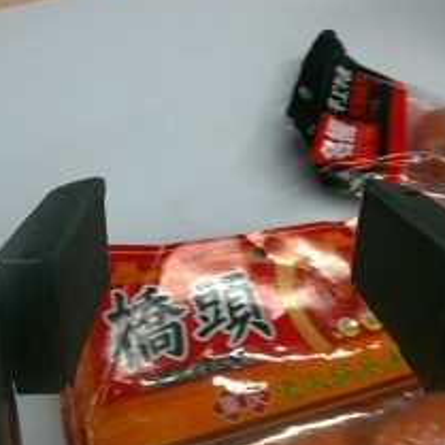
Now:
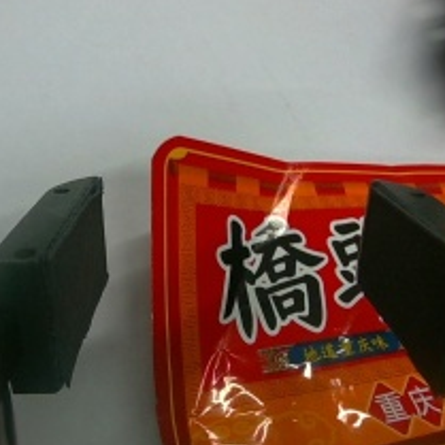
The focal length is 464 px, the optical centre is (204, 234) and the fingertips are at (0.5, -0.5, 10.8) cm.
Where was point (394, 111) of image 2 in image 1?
[256, 191]
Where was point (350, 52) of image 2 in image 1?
[220, 153]
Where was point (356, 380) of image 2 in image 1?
[206, 389]
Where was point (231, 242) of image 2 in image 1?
[115, 307]
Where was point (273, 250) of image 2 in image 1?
[148, 308]
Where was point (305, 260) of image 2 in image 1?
[172, 312]
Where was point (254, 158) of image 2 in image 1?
[132, 247]
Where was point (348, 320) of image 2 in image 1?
[204, 349]
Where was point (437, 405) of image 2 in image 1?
[266, 400]
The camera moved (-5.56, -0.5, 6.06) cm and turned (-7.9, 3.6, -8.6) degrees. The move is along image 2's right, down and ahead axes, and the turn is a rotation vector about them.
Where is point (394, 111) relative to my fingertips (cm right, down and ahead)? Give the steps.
Same point in image 1: (256, 191)
Lens distortion: small
Corrected for the turn = (256, 191) rotated by (7.9, -3.6, 8.6) degrees = (238, 132)
Disparity in x = 238 - 394 = -156 px
Pixels from centre = 238 - 204 = 34 px
Depth = (focal length * move right - pixels from centre * move ahead) / disparity = (464 * (-5.56) - 34 * 6.06) / (-156) = (-2579.84 - 206.04) / (-156) = -2785.88 / (-156) = 17.9 cm
Right of the camera = (x - centre x) * depth / focal length = (394 - 204) * 17.9 / 464 = 7.3 cm
Down from the camera = (y - centre y) * depth / focal length = (111 - 234) * 17.9 / 464 = -4.7 cm
Offset = (right, down, depth) - fingertips = (7.3, -4.7, 17.9) - (0.5, -0.5, 10.8) = (6.8, -4.2, 7.1) cm
Would the fingertips close on that exact spot? no
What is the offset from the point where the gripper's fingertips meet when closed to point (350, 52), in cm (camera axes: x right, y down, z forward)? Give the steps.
Same point in image 1: (220, 153)
Lens distortion: small
Corrected for the turn = (220, 153) rotated by (7.9, -3.6, 8.6) degrees = (208, 87)
Disparity in x = 208 - 350 = -142 px
Pixels from centre = 208 - 204 = 4 px
Depth = (focal length * move right - pixels from centre * move ahead) / disparity = (464 * (-5.56) - 4 * 6.06) / (-142) = (-2579.84 - 24.24) / (-142) = -2604.08 / (-142) = 18.3 cm
Right of the camera = (x - centre x) * depth / focal length = (350 - 204) * 18.3 / 464 = 5.8 cm
Down from the camera = (y - centre y) * depth / focal length = (52 - 234) * 18.3 / 464 = -7.2 cm
Offset = (right, down, depth) - fingertips = (5.8, -7.2, 18.3) - (0.5, -0.5, 10.8) = (5.3, -6.7, 7.5) cm
Would the fingertips close on that exact spot? no
